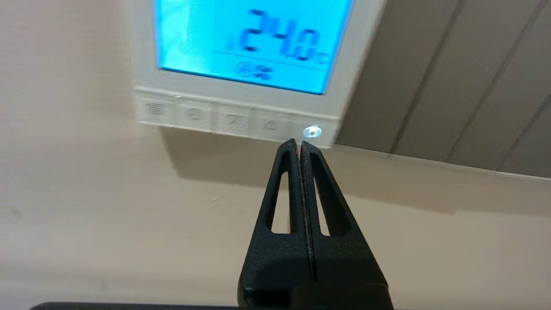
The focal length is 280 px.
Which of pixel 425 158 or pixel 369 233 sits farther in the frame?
pixel 369 233

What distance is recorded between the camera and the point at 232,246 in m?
0.193

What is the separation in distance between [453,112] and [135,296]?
0.852 feet

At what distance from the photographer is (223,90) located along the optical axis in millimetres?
109

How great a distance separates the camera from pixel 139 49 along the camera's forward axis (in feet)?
0.325

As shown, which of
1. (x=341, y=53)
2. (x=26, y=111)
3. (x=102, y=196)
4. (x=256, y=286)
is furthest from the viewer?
(x=102, y=196)

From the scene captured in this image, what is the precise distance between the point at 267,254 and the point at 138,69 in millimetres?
81

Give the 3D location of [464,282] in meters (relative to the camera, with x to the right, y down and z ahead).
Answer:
(0.157, 0.103, 0.231)

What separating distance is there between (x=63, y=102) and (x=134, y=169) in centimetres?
4.4

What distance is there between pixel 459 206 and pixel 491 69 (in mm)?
97

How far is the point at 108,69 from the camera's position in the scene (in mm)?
117

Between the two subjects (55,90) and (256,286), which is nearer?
(256,286)

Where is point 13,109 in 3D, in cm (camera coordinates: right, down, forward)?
(-12.0, -2.3, 12.7)

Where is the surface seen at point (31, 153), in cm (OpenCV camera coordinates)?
(-12.6, -0.3, 14.2)

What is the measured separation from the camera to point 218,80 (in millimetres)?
107

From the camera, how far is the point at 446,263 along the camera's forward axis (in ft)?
0.699

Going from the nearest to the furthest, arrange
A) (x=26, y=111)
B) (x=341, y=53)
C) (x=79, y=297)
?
(x=341, y=53)
(x=26, y=111)
(x=79, y=297)

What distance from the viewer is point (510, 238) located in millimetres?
197

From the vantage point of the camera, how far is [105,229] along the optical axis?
179 mm

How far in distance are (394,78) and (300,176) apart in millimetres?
55

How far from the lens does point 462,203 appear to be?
174 mm

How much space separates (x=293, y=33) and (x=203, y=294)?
0.702 ft
